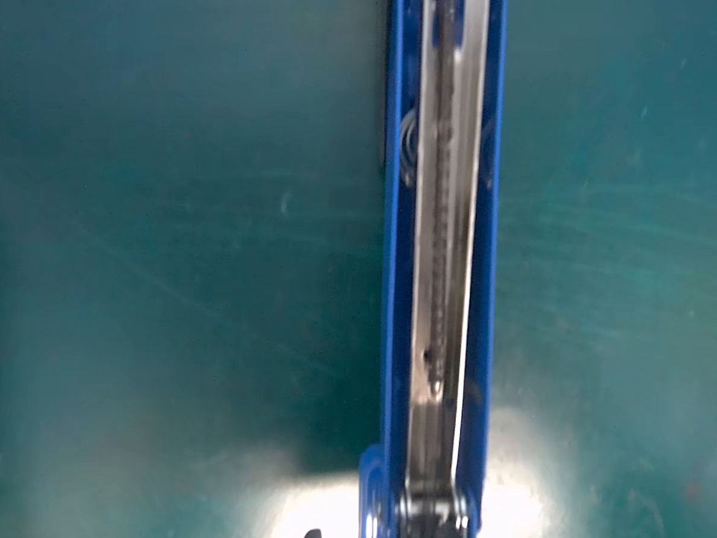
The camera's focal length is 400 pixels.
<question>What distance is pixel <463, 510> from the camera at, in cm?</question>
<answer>8.7 centimeters</answer>
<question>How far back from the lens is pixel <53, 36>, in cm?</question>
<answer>11.2 centimeters</answer>
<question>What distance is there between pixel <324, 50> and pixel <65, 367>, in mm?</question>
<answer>107 millimeters</answer>
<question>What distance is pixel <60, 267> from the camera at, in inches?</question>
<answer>4.5 inches</answer>
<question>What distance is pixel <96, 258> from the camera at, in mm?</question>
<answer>114 millimeters</answer>
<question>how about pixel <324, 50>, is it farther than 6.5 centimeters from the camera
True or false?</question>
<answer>True</answer>
